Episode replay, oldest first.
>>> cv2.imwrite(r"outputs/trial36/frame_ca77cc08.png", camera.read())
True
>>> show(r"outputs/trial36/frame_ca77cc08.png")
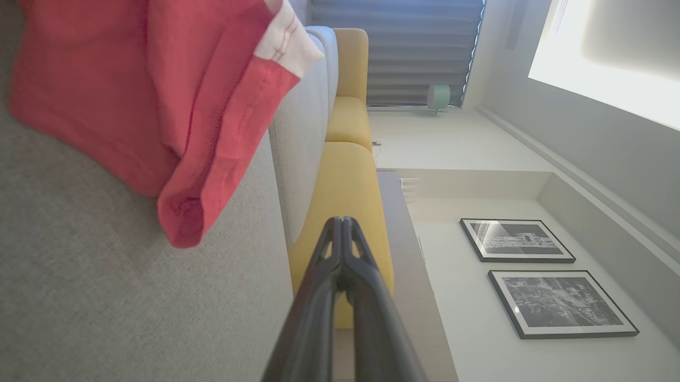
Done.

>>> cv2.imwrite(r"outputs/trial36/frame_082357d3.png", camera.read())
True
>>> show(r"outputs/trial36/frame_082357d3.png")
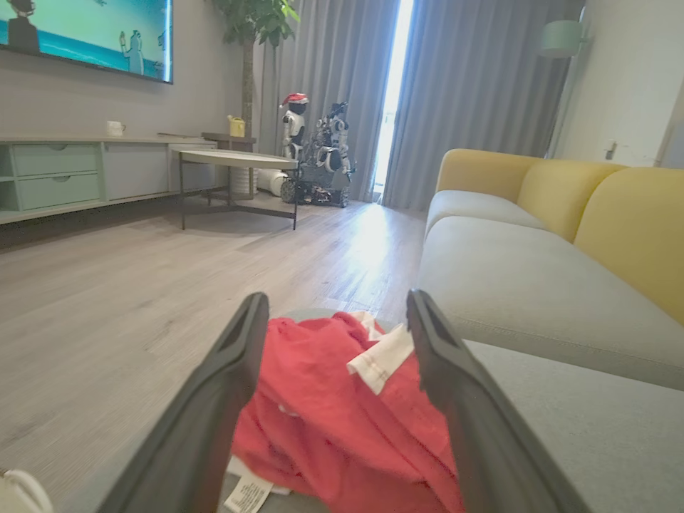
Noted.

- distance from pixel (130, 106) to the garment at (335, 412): 2753 mm
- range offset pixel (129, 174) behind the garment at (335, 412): 1776 mm
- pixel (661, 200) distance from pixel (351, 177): 2739 mm
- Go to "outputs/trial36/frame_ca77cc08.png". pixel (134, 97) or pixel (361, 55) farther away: pixel (361, 55)
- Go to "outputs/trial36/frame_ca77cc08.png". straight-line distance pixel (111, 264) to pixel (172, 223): 37 mm
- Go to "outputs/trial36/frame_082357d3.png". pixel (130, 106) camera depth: 2314 mm
